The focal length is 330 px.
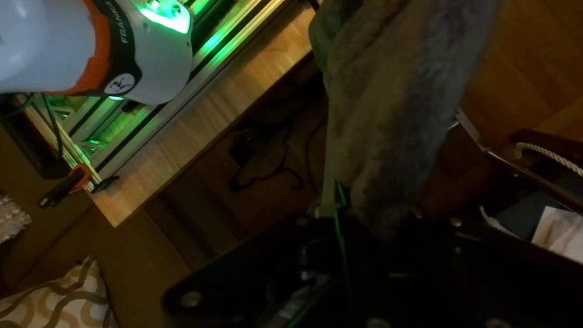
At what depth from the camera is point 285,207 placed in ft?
4.406

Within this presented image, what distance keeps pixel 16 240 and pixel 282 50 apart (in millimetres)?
1210

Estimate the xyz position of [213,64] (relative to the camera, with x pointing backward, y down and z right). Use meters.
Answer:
(-0.492, -0.149, -0.118)

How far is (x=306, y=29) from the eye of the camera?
48.2 cm

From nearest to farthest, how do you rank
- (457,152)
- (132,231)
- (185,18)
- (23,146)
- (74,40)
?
1. (74,40)
2. (185,18)
3. (23,146)
4. (132,231)
5. (457,152)

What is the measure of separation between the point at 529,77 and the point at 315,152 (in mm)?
733

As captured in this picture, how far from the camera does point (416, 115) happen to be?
10.7 cm

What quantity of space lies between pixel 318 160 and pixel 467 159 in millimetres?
517

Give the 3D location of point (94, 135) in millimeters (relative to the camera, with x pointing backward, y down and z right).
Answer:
(-578, -51, -344)

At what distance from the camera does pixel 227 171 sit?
4.503 feet

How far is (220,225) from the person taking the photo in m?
1.273

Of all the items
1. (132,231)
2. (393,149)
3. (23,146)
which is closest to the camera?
(393,149)

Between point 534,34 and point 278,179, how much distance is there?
3.188 feet

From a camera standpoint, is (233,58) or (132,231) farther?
(132,231)

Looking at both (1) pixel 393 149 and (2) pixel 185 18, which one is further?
(2) pixel 185 18

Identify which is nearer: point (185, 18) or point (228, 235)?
point (185, 18)

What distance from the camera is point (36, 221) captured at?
3.652ft

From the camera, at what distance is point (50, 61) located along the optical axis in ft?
0.982

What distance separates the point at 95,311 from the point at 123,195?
56.0 centimetres

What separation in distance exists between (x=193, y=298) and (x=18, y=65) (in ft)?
0.994

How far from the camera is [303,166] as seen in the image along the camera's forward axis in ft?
4.230

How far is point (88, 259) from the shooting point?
39.57 inches

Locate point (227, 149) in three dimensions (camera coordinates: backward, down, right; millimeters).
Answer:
(-1234, -59, -243)
